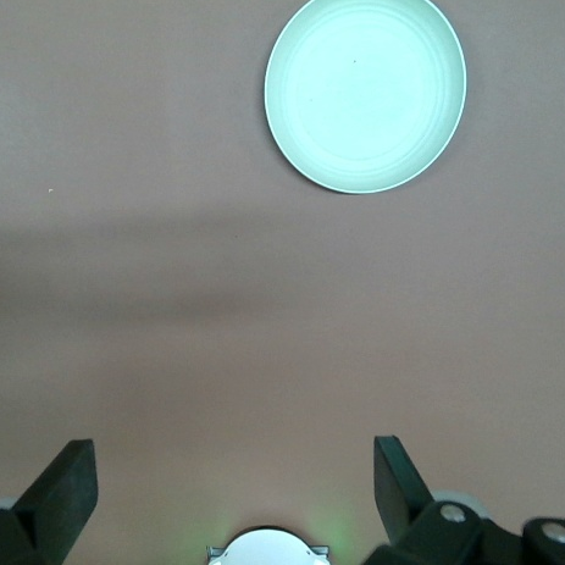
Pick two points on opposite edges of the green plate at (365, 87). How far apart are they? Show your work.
Actual size ≈ 22.5 cm
Edge pixels: (264, 86), (465, 86)
Size in the image = 465 - 264 = 201 px
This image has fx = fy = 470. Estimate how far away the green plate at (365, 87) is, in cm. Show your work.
Depth = focal length * actual size / size in the image = 470 * 22.5 / 201 = 52.6 cm
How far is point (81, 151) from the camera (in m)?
0.573
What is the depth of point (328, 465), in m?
0.677
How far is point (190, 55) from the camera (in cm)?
54.1
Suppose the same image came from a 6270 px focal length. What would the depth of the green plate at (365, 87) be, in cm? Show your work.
Depth = focal length * actual size / size in the image = 6270 * 22.5 / 201 = 701.9 cm
